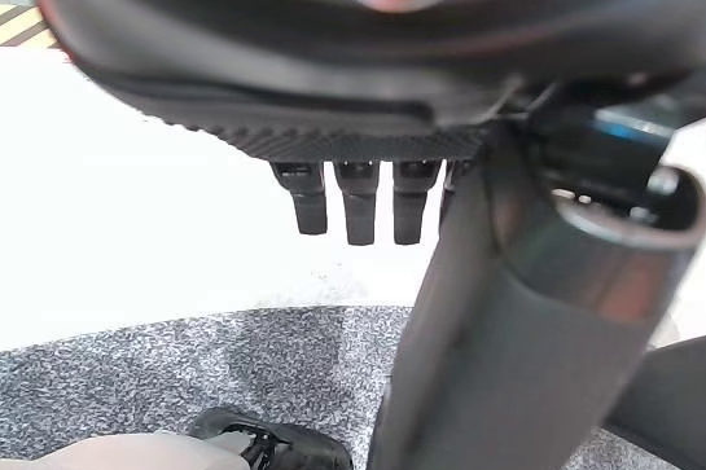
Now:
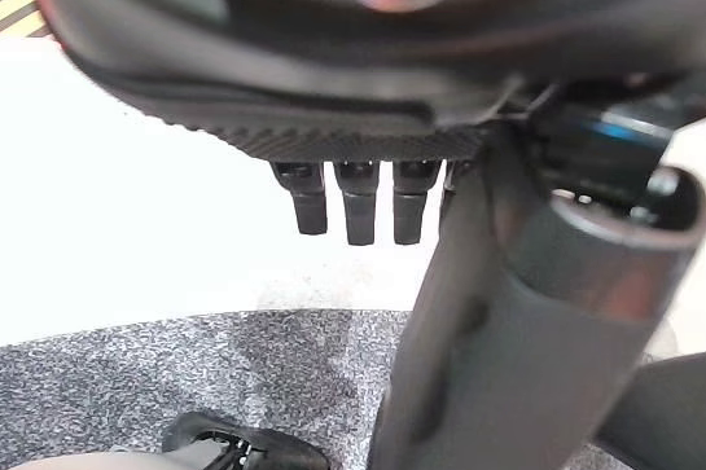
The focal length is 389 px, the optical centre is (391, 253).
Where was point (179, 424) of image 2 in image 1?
[205, 418]
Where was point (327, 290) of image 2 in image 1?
[343, 287]
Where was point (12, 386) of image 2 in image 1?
[38, 385]
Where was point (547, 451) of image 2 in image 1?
on the gripper
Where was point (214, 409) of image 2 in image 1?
[237, 404]
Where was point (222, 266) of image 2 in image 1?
[242, 265]
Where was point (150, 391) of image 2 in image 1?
[175, 388]
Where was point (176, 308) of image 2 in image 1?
[199, 307]
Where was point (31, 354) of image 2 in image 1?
[57, 353]
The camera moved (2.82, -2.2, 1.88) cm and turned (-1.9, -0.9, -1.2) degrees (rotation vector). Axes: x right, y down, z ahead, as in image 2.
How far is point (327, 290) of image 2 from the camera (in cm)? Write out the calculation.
In image 1: (343, 287)
Lens distortion: small
Without the rotation = (343, 287) rotated by (1.9, 0.9, 1.2) degrees = (349, 273)
Parallax in x = 349 - 327 = 22 px
Pixels from centre = 349 - 391 = -42 px
Depth = (focal length * move right - pixels from centre * move ahead) / parallax = (389 * 2.82 - (-42) * 1.88) / 22 = (1096.98 - (-78.96)) / 22 = 1175.94 / 22 = 53.5 cm
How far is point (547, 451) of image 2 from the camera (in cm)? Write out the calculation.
In image 1: it moves with the camera, so can't triangulate
Estimated depth ~ 6.5 cm
